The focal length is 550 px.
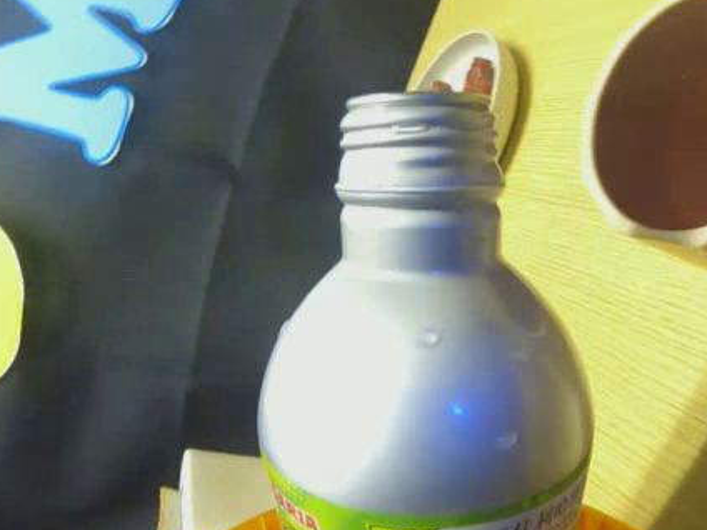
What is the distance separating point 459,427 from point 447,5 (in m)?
0.706

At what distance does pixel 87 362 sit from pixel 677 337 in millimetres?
724

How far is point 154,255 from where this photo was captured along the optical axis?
0.705m

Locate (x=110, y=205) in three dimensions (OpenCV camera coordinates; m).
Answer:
(-0.328, -0.093, 0.682)

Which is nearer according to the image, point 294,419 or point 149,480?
point 294,419

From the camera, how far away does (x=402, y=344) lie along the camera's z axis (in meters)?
0.080

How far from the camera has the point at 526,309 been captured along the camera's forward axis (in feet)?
0.283

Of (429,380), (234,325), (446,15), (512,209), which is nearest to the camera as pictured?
(429,380)

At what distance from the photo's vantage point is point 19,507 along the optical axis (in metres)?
0.701

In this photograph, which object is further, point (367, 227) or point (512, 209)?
point (512, 209)

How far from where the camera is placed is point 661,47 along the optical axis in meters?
0.143

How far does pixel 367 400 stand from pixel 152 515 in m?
0.872

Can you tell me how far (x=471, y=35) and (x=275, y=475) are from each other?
0.526 m

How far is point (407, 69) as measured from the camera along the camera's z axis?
73.8cm

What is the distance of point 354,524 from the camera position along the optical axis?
0.080m

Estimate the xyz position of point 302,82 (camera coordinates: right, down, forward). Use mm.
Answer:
(-76, -286, 712)

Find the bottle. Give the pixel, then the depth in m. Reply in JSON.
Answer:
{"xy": [424, 419], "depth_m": 0.076}

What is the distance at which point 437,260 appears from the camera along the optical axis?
0.085m

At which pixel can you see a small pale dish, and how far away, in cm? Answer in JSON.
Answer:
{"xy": [466, 52], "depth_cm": 51.9}
